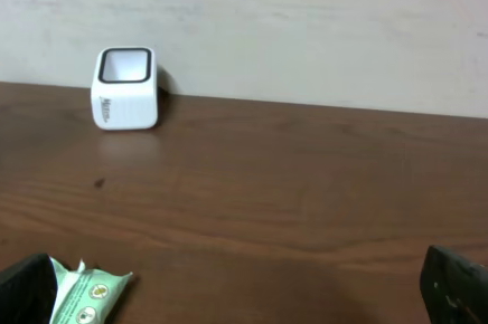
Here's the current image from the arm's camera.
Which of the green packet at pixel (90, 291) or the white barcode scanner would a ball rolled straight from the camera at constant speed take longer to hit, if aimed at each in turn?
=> the white barcode scanner
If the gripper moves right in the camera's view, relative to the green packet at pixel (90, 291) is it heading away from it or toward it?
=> away from it
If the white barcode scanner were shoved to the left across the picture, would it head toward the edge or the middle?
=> the edge
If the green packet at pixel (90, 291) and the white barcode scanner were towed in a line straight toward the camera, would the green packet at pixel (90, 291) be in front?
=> yes
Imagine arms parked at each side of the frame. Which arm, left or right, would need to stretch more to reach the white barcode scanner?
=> right
